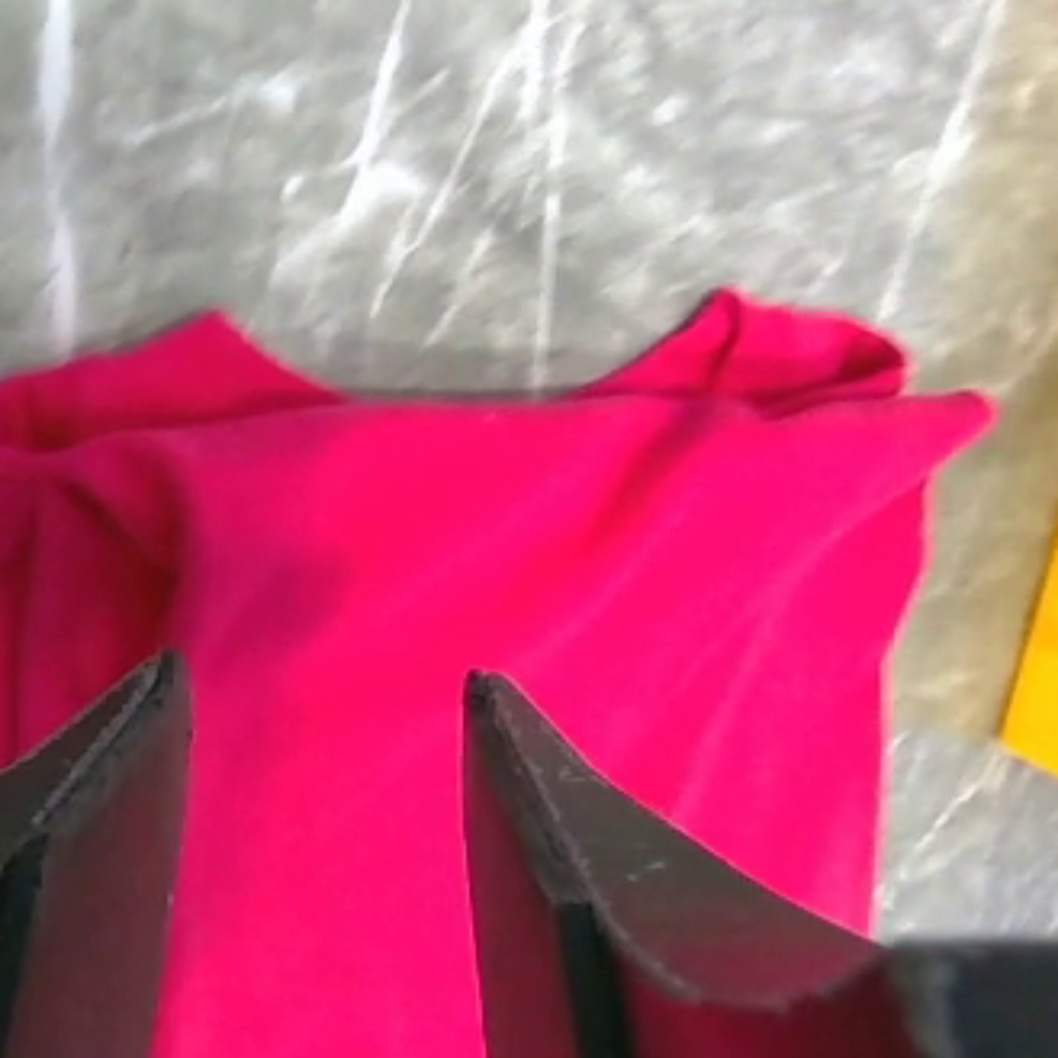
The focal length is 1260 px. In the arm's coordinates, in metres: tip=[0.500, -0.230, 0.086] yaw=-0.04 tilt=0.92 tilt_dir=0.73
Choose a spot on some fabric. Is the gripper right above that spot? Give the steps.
Fabric: at (676, 545)
Where the gripper would land: (92, 586)
Gap right in the picture ≈ 0.123 m
Gap up in the picture ≈ -0.013 m, ignoring height (the point only appears above the landing spot because of the viewpoint)
Picture right, in the arm's axes = (cos(yaw), sin(yaw)) = (cos(-0.04), sin(-0.04)) = (0.999, -0.040)
Picture up, in the arm's axes = (-sin(yaw), cos(yaw)) = (0.040, 0.999)
Move = gap right × picture right + gap up × picture up = 0.123 × (0.999, -0.040) + (-0.013) × (0.040, 0.999) = (0.122, -0.018) m
Goal = tip + move = (0.500, -0.230) + (0.122, -0.018) = (0.622, -0.248) m
Length of the move = √(0.122² + (-0.018)²) = 0.123 m
Lined up (within 0.02 m)? 0.123 ≥ 0.02, so no
